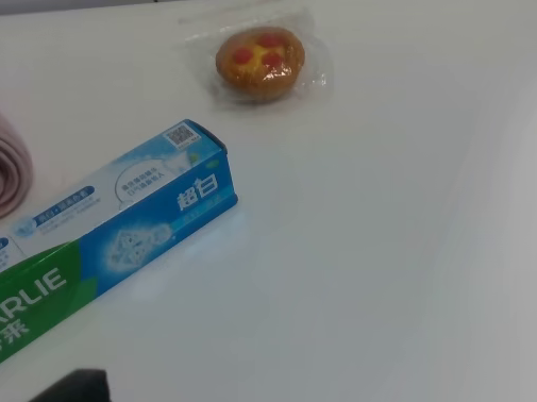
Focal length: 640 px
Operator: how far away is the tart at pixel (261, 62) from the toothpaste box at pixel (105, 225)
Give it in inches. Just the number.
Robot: 7.8
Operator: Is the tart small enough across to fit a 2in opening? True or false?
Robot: false
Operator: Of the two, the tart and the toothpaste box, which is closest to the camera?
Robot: toothpaste box
